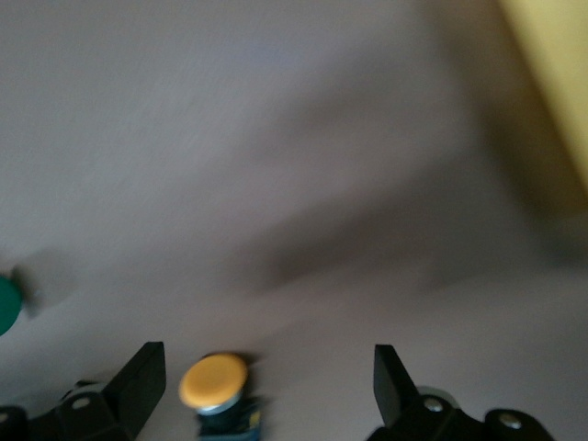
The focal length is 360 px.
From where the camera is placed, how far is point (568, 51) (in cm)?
17.0

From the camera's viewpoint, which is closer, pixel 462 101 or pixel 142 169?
pixel 462 101

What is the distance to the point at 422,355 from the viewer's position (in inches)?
9.12

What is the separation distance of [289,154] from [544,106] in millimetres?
132

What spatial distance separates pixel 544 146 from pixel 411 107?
0.073 metres

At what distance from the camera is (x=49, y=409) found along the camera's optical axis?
27.2cm

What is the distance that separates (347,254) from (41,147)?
0.622 ft

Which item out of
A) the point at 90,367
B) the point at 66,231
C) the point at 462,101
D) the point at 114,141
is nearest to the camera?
the point at 462,101

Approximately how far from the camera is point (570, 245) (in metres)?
0.200

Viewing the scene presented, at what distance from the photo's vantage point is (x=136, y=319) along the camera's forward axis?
0.785 feet

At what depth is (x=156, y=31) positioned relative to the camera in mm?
180

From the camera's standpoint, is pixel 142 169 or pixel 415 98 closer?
pixel 415 98

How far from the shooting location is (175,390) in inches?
10.16

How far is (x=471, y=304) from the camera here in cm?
21.7

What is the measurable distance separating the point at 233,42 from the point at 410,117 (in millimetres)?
98

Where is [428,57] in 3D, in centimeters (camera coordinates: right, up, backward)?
(6.5, 8.1, -17.4)

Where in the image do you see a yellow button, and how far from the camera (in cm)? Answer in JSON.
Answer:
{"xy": [213, 381], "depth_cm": 22.6}

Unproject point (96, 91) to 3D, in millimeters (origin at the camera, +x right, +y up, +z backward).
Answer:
(-109, 71, -192)
